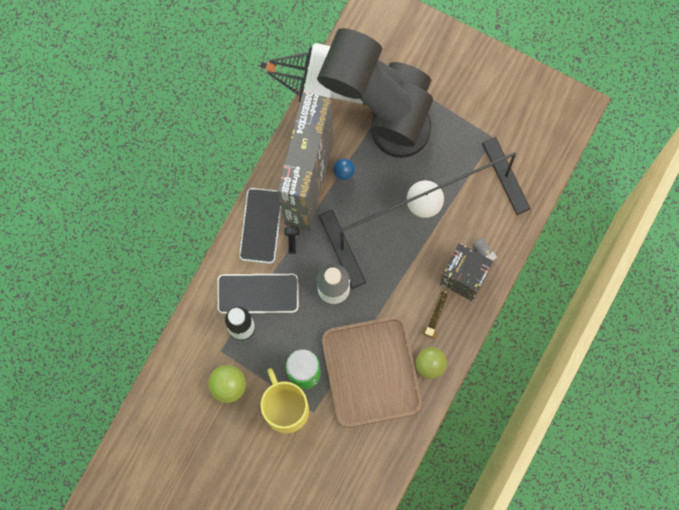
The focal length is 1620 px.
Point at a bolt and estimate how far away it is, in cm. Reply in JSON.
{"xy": [435, 316], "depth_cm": 313.2}
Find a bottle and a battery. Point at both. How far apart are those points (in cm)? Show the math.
Bottle: pixel (333, 284), depth ≈ 302.1 cm
Battery: pixel (484, 249), depth ≈ 315.0 cm
Offset across the image ≈ 30.1 cm
Depth offset = 315.0 - 302.1 = 12.9 cm
Distance = √(offset across the image² + depth offset²) = √(30.1² + 12.9²) = 32.7 cm
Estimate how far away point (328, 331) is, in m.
3.13
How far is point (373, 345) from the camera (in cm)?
313.9
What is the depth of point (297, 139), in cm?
292.2
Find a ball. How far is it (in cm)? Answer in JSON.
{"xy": [344, 169], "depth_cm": 316.6}
